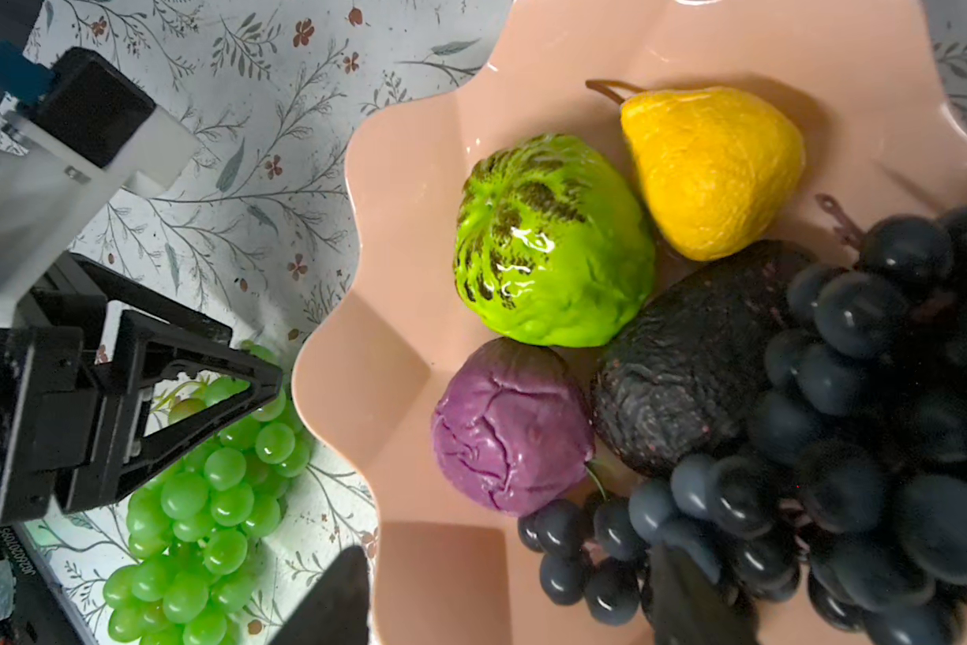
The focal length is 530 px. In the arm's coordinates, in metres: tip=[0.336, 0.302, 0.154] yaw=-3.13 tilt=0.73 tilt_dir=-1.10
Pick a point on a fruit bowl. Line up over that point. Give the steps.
Fruit bowl: pixel (850, 0)
Going straight down, the gripper lands at: (619, 474)
Offset right in the picture ≈ 0.080 m
Offset up in the picture ≈ 0.134 m
Picture right, in the arm's axes = (cos(yaw), sin(yaw)) = (cos(-3.13), sin(-3.13)) = (-1.000, -0.012)
Picture up, in the arm's axes = (-sin(yaw), cos(yaw)) = (0.012, -1.000)
Move = offset right × picture right + offset up × picture up = 0.080 × (-1.000, -0.012) + 0.134 × (0.012, -1.000) = (-0.078, -0.135) m
Target = tip + move = (0.336, 0.302) + (-0.078, -0.135) = (0.258, 0.167) m
Length of the move = √((-0.078)² + (-0.135)²) = 0.156 m
Lined up before the move (within 0.02 m)? 0.156 ≥ 0.02, so no
